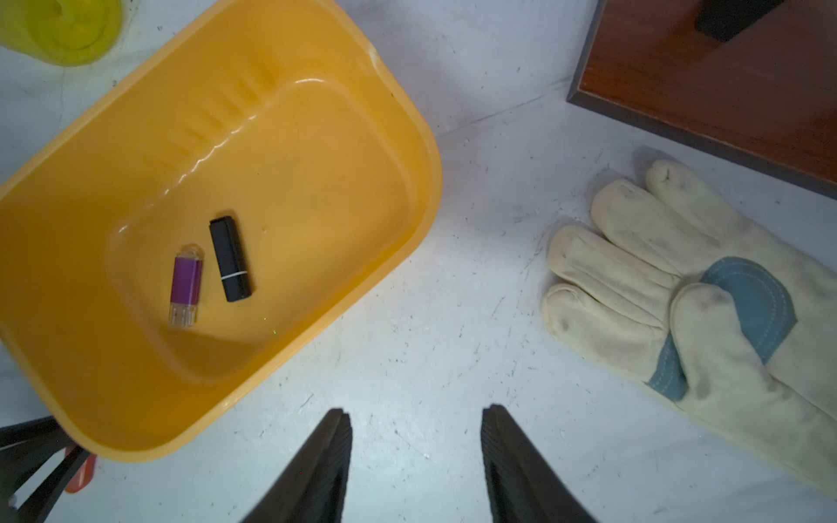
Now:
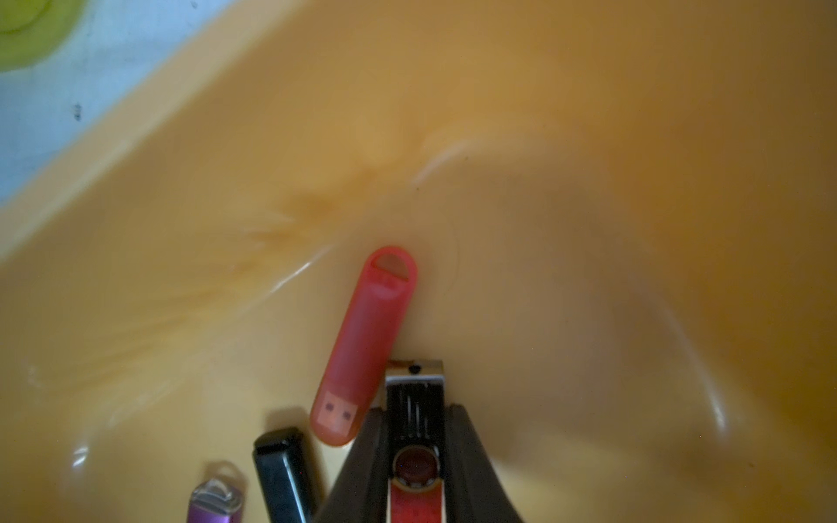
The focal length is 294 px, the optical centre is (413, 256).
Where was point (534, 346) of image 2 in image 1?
[334, 165]
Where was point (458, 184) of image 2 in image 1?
[294, 98]
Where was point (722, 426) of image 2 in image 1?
[413, 188]
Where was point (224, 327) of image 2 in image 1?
[192, 174]
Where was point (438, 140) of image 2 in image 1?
[283, 80]
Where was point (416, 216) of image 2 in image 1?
[277, 113]
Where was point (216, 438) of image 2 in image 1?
[189, 230]
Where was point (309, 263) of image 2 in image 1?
[231, 139]
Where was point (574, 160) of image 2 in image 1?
[339, 83]
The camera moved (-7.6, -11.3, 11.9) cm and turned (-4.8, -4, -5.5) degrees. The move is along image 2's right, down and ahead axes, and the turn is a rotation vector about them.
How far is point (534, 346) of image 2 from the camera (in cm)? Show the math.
Match in image 1: (334, 165)
Lens distortion: small
Without the rotation = (334, 165) rotated by (4.8, 4, 5.5) degrees = (364, 133)
Parallax in y = 133 - 346 = -213 px
Pixels from centre = 133 - 256 = -123 px
Depth = (focal length · move down - pixels from centre · move ahead) / parallax = (294 · (-11.3) - (-123) · 11.9) / (-213) = (-3322.2 - (-1463.7)) / (-213) = -1858.5 / (-213) = 8.7 cm
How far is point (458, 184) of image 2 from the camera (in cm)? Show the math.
Match in image 1: (294, 98)
Lens distortion: small, but non-square pixels can throw off triangulation
Estimated depth ≈ 9.3 cm
